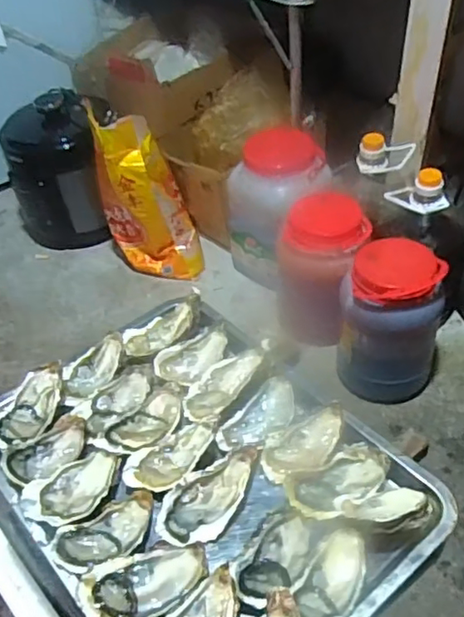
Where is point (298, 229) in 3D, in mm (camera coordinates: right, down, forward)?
(121, -144, 1130)

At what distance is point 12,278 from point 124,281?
28.1 cm

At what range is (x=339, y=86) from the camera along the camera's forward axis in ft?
7.67

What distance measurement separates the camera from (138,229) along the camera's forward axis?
1.39 metres

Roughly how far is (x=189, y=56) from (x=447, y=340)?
3.434ft

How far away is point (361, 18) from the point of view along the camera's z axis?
2.13 meters

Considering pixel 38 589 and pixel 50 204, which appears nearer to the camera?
pixel 38 589

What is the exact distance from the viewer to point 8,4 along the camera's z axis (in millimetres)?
1508

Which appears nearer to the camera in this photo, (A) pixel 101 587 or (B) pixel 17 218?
(A) pixel 101 587

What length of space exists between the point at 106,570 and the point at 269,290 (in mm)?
1038

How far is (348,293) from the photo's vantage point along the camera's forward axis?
1.05m

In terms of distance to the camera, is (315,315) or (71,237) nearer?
(315,315)

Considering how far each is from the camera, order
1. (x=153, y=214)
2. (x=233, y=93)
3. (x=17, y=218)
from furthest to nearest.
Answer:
1. (x=17, y=218)
2. (x=233, y=93)
3. (x=153, y=214)

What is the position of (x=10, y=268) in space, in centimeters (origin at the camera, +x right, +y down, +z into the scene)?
(-54.5, -9.7, 150.9)

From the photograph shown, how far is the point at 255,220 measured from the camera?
52.11 inches

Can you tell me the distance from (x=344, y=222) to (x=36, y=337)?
2.335ft

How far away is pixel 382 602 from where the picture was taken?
447 mm

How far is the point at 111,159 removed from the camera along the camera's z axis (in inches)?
48.04

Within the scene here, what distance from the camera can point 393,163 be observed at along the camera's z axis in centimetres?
123.3

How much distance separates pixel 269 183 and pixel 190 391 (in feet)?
2.45

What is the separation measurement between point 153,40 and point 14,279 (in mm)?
785

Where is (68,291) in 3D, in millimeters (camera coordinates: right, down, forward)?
(-390, -39, 1463)

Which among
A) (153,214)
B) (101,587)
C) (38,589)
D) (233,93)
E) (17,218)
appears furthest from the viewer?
(17,218)
